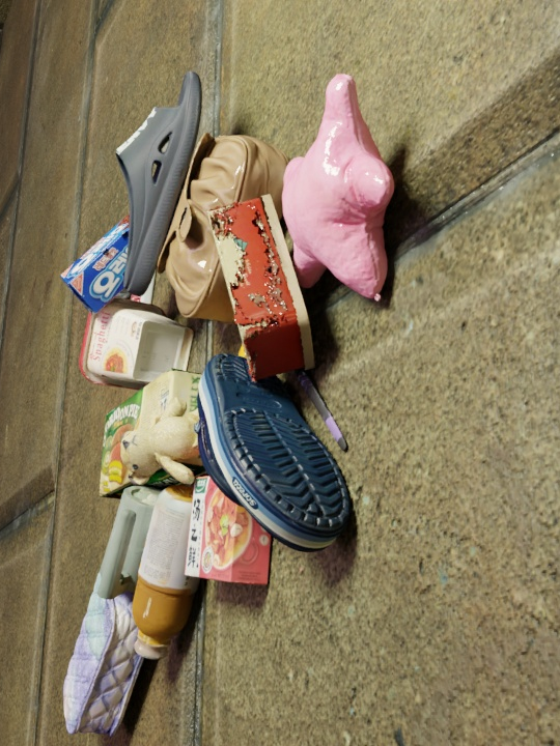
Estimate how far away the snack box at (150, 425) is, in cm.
116.5
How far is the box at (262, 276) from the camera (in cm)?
90.0
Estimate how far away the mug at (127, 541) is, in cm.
108.9
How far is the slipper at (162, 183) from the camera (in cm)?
110.3
